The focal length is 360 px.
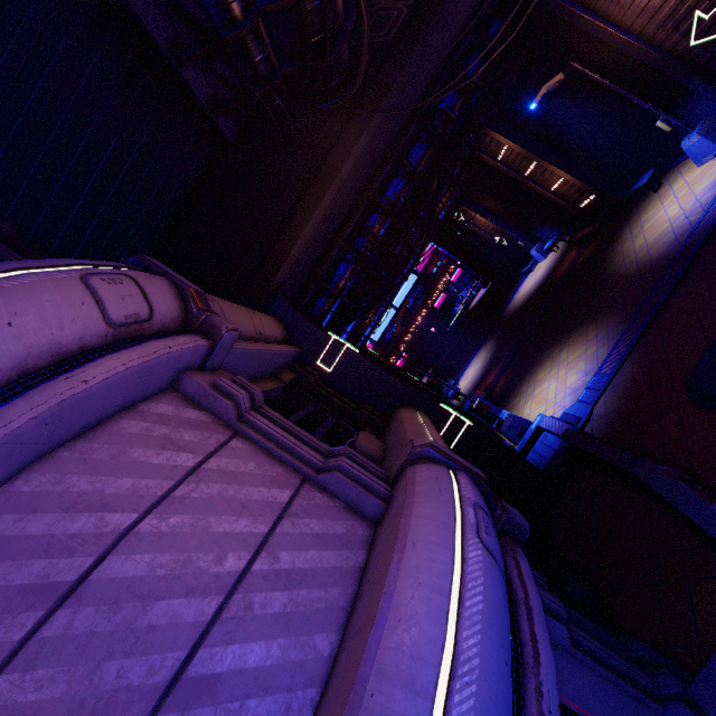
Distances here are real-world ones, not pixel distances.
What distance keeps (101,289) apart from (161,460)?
1868 mm

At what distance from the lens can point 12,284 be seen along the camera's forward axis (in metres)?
3.09

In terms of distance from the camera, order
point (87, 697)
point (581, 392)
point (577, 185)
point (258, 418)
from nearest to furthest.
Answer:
point (87, 697), point (258, 418), point (581, 392), point (577, 185)

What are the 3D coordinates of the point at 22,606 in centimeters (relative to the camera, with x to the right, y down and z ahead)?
(-235, 175, 251)

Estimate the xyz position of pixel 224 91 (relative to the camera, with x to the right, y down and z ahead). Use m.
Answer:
(-3.22, -6.42, 8.61)

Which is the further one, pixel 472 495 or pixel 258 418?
pixel 258 418

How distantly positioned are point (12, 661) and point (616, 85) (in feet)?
66.4

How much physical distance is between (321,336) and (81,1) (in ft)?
24.0

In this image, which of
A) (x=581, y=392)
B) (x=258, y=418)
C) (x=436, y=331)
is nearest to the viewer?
(x=258, y=418)

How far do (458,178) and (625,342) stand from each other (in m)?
16.3

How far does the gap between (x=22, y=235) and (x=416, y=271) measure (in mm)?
41314

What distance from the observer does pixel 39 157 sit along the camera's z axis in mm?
6305

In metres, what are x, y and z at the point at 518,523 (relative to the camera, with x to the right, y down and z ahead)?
(2.02, 2.08, 4.52)

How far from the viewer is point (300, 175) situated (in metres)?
9.55

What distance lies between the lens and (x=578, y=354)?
12.6m

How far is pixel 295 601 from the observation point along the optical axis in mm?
3131

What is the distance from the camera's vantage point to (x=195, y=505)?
11.1ft

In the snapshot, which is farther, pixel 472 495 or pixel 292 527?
pixel 472 495

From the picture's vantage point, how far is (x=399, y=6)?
930cm

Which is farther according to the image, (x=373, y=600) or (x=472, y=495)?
(x=472, y=495)

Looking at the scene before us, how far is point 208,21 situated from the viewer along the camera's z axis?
23.9 ft

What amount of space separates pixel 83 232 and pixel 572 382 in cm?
1421

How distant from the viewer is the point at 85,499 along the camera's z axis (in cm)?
300
